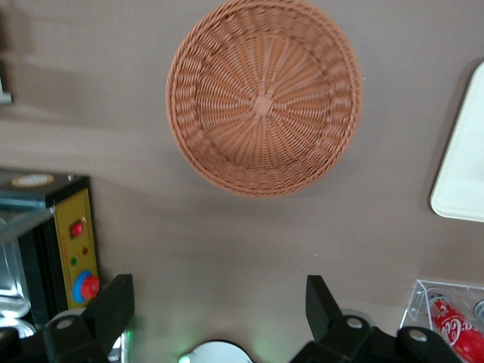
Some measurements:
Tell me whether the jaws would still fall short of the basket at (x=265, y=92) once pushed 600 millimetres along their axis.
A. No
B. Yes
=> A
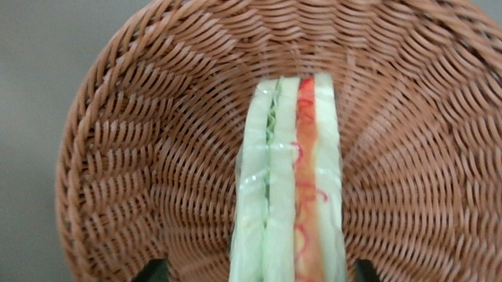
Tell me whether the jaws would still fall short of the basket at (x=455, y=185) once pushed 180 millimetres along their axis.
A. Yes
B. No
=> B
